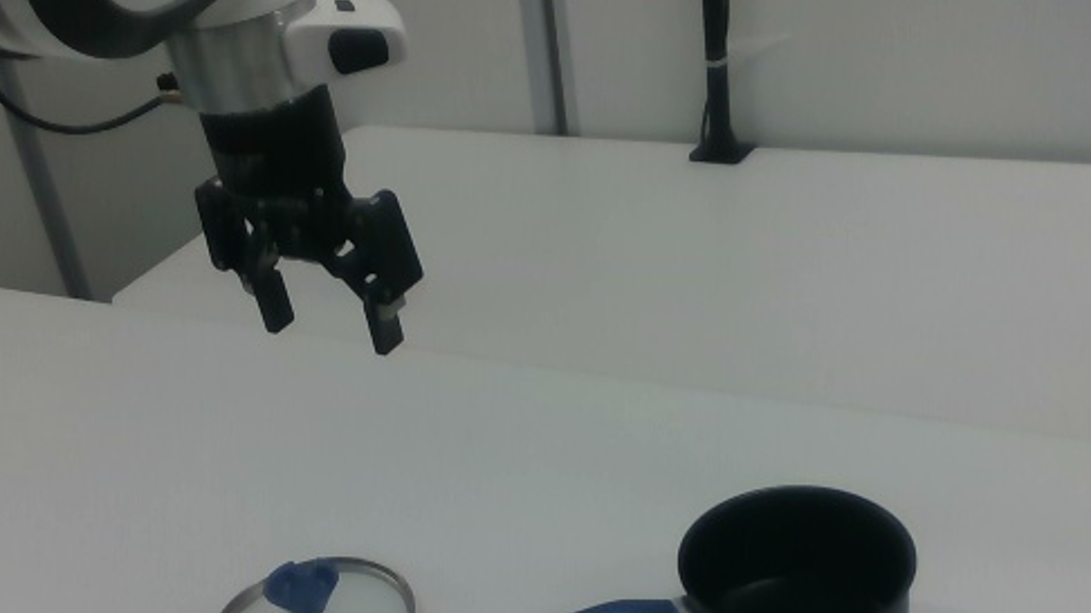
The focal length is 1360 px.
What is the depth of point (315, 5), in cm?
74.9
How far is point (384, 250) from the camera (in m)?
0.787
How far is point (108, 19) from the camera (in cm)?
63.8
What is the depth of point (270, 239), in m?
0.829
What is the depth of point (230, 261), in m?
0.869
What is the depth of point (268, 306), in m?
0.879
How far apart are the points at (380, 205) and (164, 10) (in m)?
0.174
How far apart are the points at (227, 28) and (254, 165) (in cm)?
8.0
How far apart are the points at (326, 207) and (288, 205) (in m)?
0.030
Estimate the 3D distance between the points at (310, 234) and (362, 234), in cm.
3.7
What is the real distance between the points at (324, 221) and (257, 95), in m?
0.088
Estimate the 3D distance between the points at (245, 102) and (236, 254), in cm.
15.3
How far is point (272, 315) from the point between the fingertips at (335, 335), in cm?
4.6
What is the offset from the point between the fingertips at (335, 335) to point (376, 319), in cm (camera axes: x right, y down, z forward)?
3.1, -0.6, -4.7
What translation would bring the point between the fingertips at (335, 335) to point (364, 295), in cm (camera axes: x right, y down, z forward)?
2.6, -2.0, -5.9
